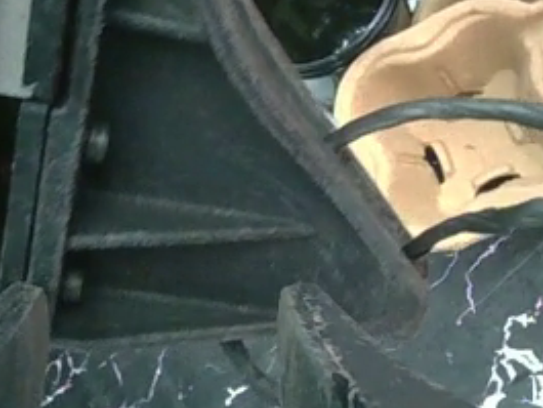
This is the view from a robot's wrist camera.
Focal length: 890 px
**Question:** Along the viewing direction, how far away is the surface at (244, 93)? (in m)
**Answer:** 0.147m

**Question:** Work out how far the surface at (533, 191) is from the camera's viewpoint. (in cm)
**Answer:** 39.1cm

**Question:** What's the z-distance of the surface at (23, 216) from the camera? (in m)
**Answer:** 0.141m

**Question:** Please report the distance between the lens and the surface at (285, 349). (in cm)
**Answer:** 13.1cm

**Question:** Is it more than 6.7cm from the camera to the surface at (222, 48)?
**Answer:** yep

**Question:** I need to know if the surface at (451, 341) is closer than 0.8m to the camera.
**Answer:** yep

